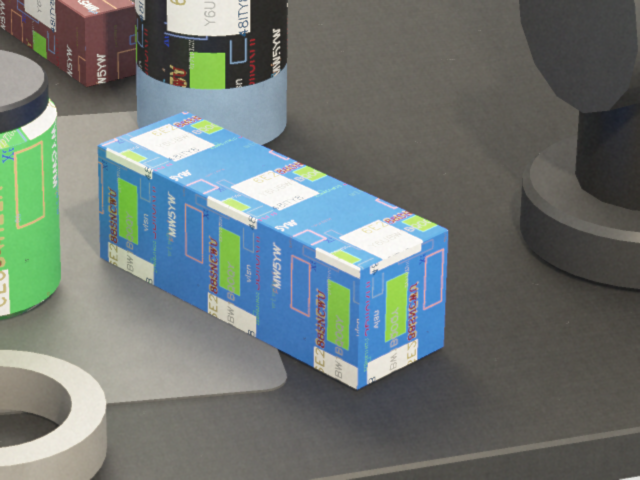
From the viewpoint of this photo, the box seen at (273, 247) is 1.41 meters away.
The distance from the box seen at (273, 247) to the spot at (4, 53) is 0.18 meters.
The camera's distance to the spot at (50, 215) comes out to 1.45 meters.
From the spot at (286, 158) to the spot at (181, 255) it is 0.07 meters.
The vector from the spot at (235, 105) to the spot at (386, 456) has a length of 0.34 meters.
